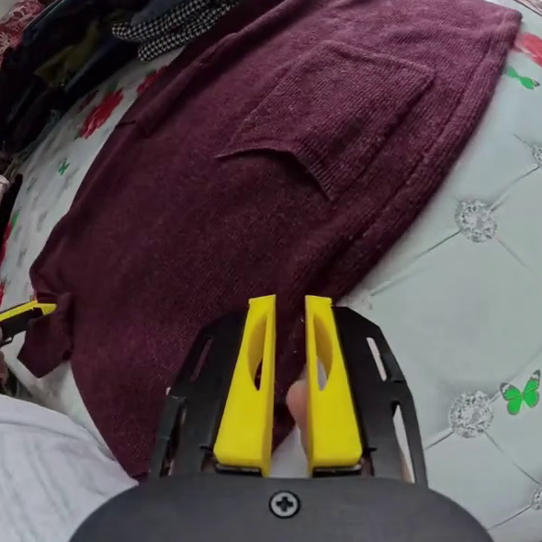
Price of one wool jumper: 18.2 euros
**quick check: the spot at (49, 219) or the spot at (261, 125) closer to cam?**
Looks like the spot at (261, 125).

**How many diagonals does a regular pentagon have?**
A regular pentagon has five diagonals.

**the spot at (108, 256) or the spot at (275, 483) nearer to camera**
The nearer one is the spot at (275, 483).

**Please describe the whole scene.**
A dark red knitted garment with a pocket lies on a pale surface printed with jewels, green butterflies and red flowers. A black and yellow gripper points at it from the bottom of the view, and part of another yellow-tipped tool touches it on the left. More fabric, some of it black and white checked, is piled at the top left.

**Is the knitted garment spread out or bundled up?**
Mostly spread out flat

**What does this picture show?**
A gripper with yellow jaws is held over a maroon knitted garment lying on a pale patterned cover.

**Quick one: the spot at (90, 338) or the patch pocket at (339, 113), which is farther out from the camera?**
The spot at (90, 338), it's more distant.

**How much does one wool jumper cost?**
18.2 euros

